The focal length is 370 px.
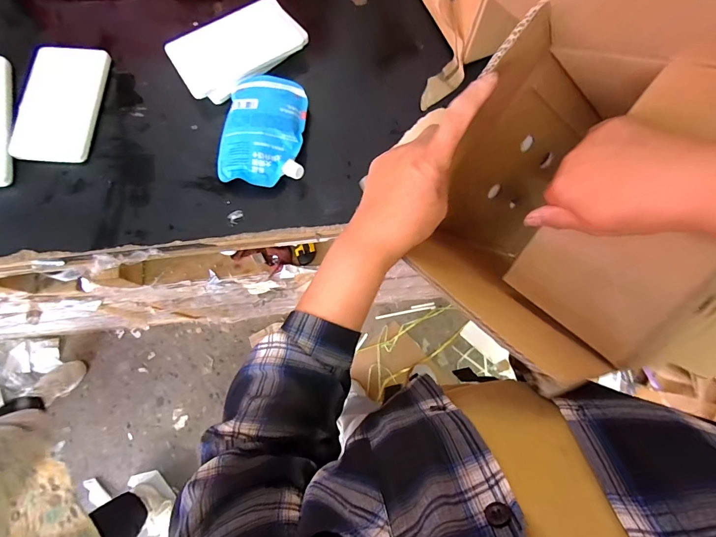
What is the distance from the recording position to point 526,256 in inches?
14.07

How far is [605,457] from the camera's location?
0.674 ft

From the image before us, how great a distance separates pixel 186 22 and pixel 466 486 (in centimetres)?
88.8

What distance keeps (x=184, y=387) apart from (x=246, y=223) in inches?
38.65

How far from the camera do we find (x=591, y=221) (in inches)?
11.56

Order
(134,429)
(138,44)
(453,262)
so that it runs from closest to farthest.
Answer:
1. (453,262)
2. (138,44)
3. (134,429)

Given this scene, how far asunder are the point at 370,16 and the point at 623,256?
26.09 inches

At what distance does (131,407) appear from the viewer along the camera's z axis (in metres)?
1.265

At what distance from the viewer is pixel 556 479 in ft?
0.669

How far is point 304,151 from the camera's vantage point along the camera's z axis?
2.147 ft

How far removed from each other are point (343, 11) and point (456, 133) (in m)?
0.588

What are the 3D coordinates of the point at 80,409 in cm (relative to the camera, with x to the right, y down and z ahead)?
(-96.2, 49.1, 127.0)

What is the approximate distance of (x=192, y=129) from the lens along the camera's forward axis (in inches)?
25.76

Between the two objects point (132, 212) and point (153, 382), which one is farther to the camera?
point (153, 382)

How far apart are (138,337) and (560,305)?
4.591 ft

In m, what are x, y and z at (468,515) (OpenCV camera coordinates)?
(0.057, 0.127, 0.188)

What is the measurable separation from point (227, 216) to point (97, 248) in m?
0.209

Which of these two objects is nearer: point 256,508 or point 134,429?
point 256,508

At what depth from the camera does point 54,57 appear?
64.5cm

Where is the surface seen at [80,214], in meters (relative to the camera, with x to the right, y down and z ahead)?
(-0.462, -0.090, 0.609)

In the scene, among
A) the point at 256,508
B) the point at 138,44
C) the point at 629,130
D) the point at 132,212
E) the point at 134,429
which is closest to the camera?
the point at 256,508

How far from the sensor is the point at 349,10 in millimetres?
721

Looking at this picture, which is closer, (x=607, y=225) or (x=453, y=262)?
(x=607, y=225)
